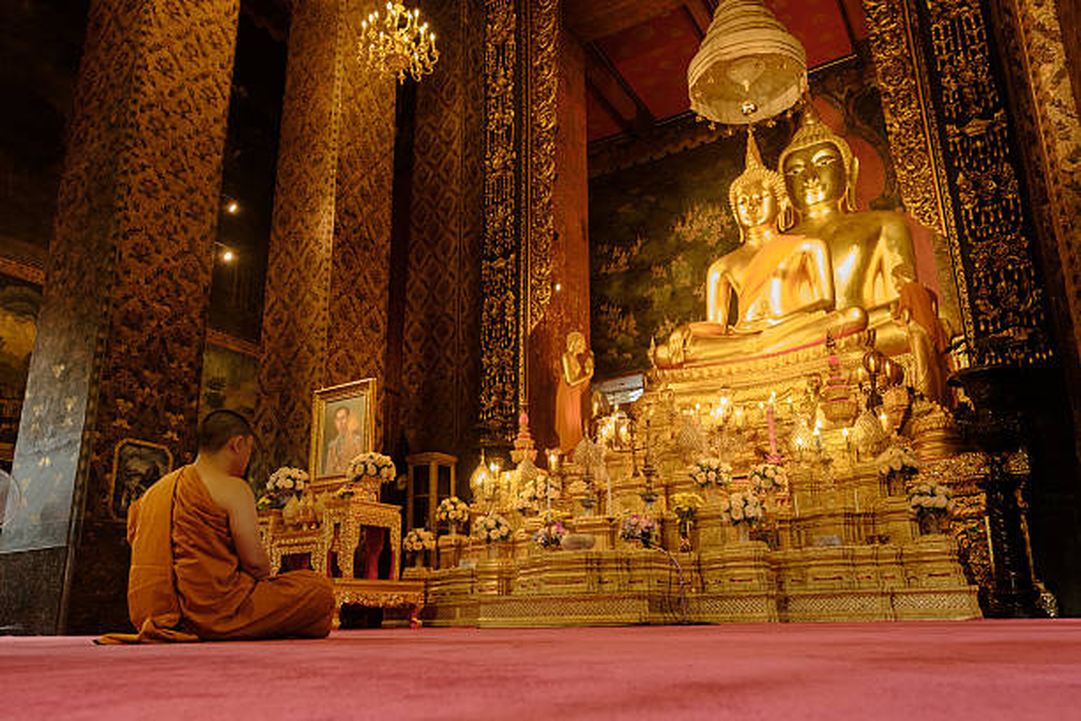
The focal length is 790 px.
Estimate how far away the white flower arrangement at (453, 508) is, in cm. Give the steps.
Endpoints: (436, 509), (469, 509)
Actual span: about 25.8 cm
Span in the image = 469 - 436 = 33 px
Depth = focal length * actual span / span in the image = 790 * 25.8 / 33 = 617.6 cm
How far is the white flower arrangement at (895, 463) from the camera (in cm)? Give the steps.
Endpoints: (877, 462), (918, 462)
Actual span: about 25.9 cm
Span in the image = 918 - 877 = 41 px
Depth = focal length * actual span / span in the image = 790 * 25.9 / 41 = 499.0 cm
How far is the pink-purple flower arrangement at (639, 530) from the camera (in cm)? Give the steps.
Endpoints: (620, 530), (657, 530)
Actual span: about 22.3 cm
Span in the image = 657 - 620 = 37 px
Depth = focal length * actual span / span in the image = 790 * 22.3 / 37 = 476.1 cm
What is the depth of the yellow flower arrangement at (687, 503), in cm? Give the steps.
Endpoints: (671, 504), (703, 504)
Actual span: about 20.8 cm
Span in the image = 703 - 671 = 32 px
Depth = focal length * actual span / span in the image = 790 * 20.8 / 32 = 513.5 cm
